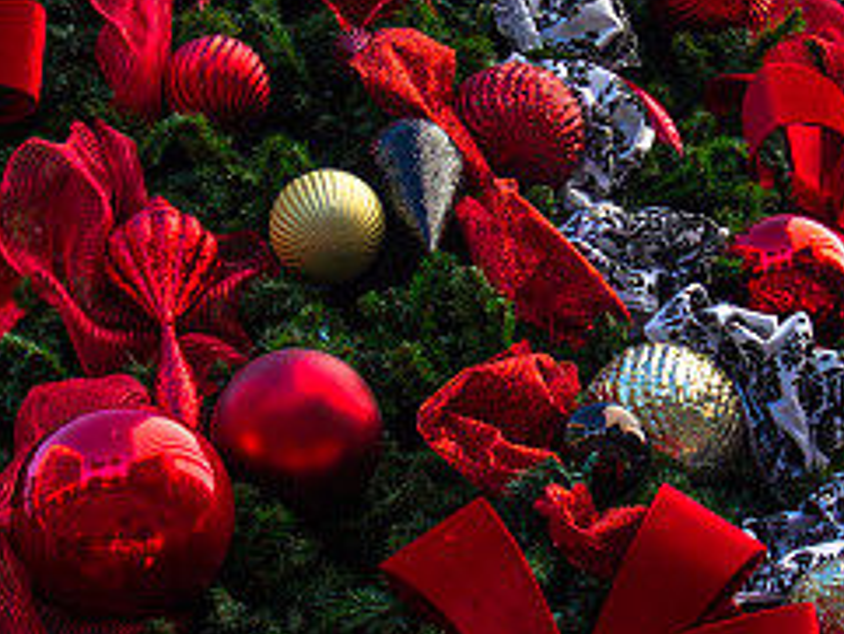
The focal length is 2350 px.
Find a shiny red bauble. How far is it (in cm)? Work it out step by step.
Pixel: (124, 513)
Edges: (15, 537), (232, 492)
Apparent span = √((232 - 15)² + (537 - 492)²) = 222 px
Real span ≈ 16.5 cm
Distance from the camera = focal length · real span / apparent span = 2350 · 16.5 / 222 = 174.7 cm
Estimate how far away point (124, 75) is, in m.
2.249
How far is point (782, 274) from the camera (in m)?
2.132
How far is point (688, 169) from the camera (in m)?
2.362
